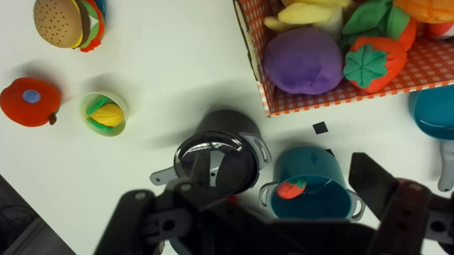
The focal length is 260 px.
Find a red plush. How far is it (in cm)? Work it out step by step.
Position in the image: (30, 106)
Edge pixels: (23, 126), (35, 78)
Size in the image = √((35 − 23)² + (126 − 78)²) = 49 px
True size ≈ 7.8 cm
Distance from the camera = focal length × true size / size in the image = 260 × 7.8 / 49 = 41.4 cm
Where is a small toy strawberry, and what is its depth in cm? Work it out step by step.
Position in the image: (291, 190)
Edge pixels: (278, 195), (305, 180)
Size in the image = √((305 − 278)² + (195 − 180)²) = 31 px
True size ≈ 4.9 cm
Distance from the camera = focal length × true size / size in the image = 260 × 4.9 / 31 = 41.1 cm
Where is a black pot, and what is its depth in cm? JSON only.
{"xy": [228, 122], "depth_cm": 36.4}
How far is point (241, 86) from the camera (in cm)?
39.2
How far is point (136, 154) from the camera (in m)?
0.499
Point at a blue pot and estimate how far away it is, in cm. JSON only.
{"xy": [306, 162], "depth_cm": 38.1}
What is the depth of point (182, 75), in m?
0.398
